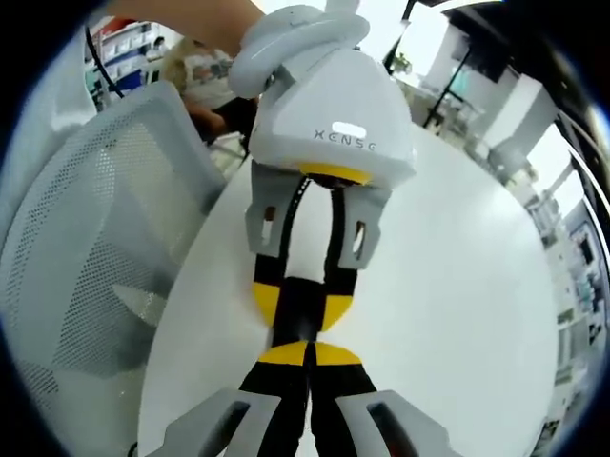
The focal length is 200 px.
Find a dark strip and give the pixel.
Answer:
(303, 319)

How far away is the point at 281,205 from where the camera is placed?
0.127 m

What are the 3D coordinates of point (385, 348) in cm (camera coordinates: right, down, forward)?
(7.8, 10.7, 17.2)

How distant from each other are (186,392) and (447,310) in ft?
1.004

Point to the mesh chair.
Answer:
(86, 248)

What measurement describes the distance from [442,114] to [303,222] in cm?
216.1

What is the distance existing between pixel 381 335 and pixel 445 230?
0.207 metres

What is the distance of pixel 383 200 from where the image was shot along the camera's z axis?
125 millimetres

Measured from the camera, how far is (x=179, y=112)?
5.74 inches

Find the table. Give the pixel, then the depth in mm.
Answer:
(457,305), 210 mm

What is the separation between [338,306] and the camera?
14.9 cm

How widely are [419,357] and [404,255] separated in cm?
12.6

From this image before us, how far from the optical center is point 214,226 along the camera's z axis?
205 mm

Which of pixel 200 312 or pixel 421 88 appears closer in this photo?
pixel 200 312

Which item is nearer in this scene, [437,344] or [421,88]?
[437,344]

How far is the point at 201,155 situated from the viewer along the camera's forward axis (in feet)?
0.638

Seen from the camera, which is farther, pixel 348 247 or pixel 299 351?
pixel 348 247

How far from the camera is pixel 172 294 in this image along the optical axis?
6.34 inches

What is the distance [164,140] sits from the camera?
0.488ft

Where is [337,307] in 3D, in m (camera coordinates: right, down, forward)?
(0.023, 0.051, 0.150)
